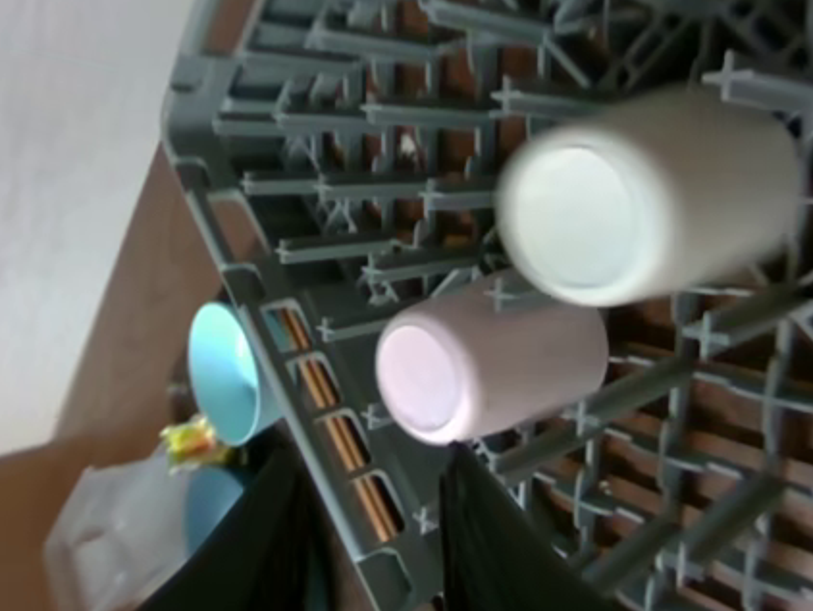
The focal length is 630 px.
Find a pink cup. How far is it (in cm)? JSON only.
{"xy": [484, 369], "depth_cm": 23.6}
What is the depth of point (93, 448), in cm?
102.4
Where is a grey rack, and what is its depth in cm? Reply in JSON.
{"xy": [393, 47], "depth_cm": 33.2}
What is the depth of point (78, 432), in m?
1.087
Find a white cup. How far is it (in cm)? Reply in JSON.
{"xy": [650, 191], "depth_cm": 17.4}
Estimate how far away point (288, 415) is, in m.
0.353
